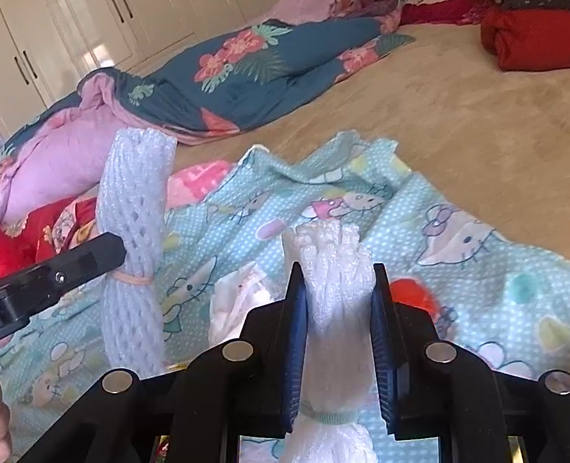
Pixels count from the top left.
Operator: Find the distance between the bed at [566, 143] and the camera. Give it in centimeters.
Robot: 36
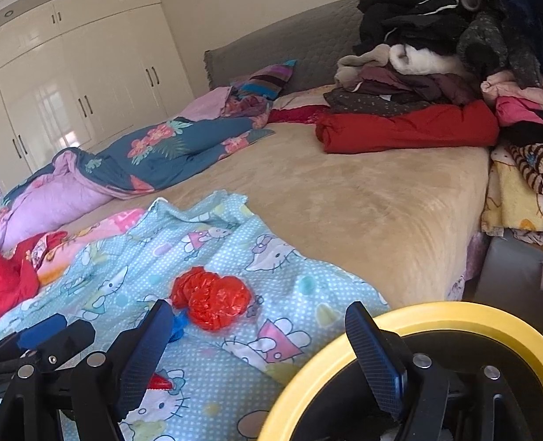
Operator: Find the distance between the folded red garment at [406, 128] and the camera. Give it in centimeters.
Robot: 60
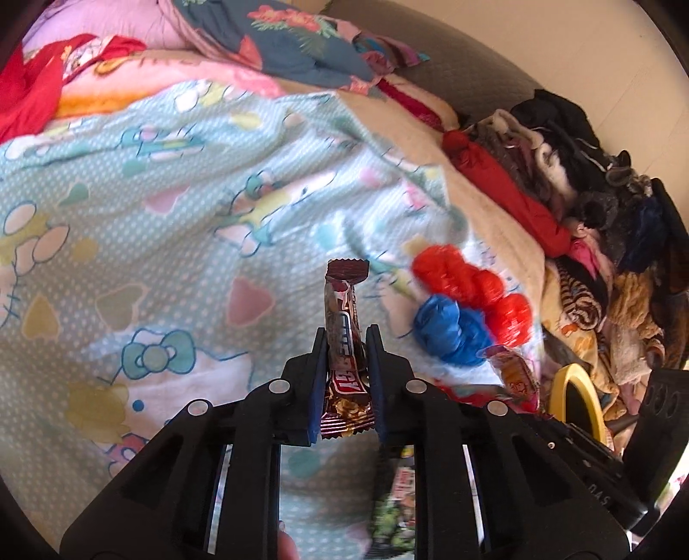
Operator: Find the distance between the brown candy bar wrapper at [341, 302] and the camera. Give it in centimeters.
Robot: 12
